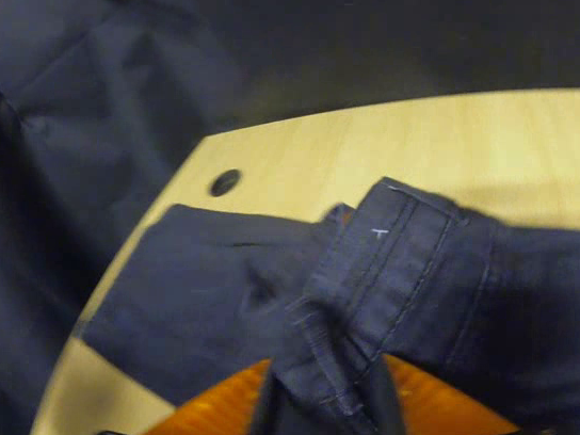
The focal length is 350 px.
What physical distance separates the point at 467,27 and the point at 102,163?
0.674m

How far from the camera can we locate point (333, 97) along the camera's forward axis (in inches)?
16.47

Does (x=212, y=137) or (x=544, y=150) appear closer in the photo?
(x=544, y=150)

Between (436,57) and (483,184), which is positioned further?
(436,57)

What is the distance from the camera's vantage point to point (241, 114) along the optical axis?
0.494 metres

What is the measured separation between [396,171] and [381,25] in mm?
182

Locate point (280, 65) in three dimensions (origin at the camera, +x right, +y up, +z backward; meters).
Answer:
(-0.015, 0.215, -0.389)

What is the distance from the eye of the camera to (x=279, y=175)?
39.1cm

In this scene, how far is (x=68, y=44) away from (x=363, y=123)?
20.03 inches

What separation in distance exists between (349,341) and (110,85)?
1.888 ft

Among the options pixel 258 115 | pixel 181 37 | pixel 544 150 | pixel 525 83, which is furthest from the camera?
pixel 258 115

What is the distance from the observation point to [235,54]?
38.5cm

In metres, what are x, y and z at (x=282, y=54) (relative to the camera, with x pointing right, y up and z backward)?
(-0.014, 0.223, -0.371)

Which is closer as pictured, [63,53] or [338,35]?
[338,35]

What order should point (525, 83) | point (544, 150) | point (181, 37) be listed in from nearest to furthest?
point (544, 150) → point (525, 83) → point (181, 37)

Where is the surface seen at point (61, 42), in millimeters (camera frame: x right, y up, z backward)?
(-402, 336, -410)

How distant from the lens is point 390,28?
298 mm

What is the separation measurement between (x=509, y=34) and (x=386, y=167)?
0.220 metres

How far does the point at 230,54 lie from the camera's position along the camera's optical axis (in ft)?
1.268

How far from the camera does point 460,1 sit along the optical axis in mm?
240

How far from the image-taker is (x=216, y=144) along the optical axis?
1.722ft

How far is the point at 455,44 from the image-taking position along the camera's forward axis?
290 millimetres

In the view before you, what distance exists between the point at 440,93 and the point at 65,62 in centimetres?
60.5
